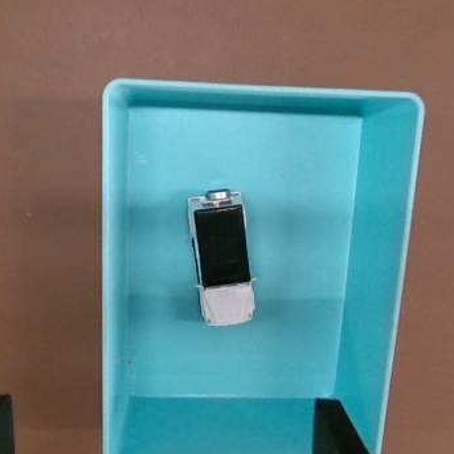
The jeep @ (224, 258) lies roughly 29.2 cm from the fingertips.
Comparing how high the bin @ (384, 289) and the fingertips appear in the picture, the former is higher.
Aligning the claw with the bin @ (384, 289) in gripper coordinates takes 16.8 cm right and 2.5 cm down.
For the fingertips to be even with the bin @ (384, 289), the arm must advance 26.7 cm.
